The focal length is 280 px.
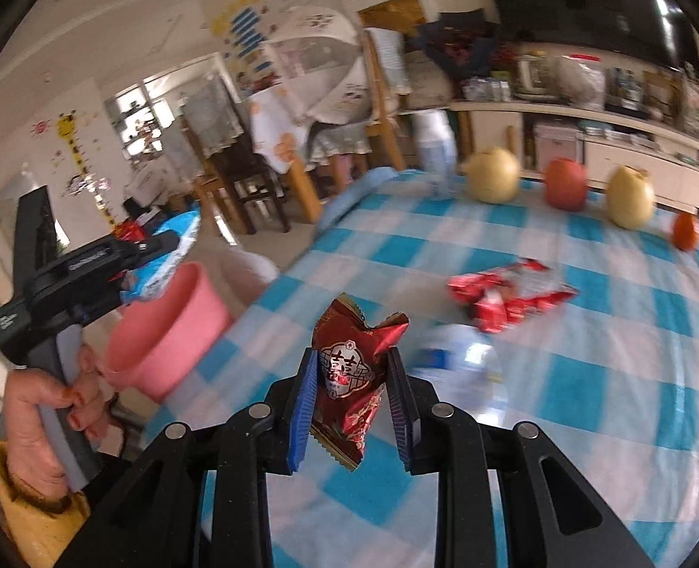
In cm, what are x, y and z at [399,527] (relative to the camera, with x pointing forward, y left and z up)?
(12.8, -3.0, -15.2)

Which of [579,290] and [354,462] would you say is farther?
[579,290]

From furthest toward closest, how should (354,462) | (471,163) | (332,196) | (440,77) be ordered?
(332,196)
(440,77)
(471,163)
(354,462)

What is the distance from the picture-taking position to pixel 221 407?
9.49 inches

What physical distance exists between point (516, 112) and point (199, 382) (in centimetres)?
142.5

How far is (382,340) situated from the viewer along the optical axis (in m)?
0.117

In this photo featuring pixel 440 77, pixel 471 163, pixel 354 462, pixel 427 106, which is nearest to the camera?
pixel 354 462

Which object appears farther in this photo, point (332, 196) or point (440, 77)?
point (332, 196)

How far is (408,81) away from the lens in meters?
1.210

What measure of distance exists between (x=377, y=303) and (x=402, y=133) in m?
1.463

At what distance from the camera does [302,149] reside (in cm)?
140.7

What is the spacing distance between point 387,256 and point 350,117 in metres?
1.233

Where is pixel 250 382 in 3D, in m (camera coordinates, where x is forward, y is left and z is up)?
(0.256, 0.097, -0.096)

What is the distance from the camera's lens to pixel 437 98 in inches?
47.67

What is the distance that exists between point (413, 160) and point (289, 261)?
95.5 cm

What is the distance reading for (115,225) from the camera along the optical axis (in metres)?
2.314

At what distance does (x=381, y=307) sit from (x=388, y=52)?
4.478 ft

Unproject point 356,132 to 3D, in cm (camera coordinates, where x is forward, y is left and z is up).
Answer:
(130.0, -3.3, 76.6)

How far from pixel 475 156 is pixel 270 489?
44.3 cm

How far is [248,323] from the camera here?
327mm

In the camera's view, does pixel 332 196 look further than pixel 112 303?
Yes

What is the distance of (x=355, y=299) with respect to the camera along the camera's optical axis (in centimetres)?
29.9

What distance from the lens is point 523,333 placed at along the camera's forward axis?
203mm
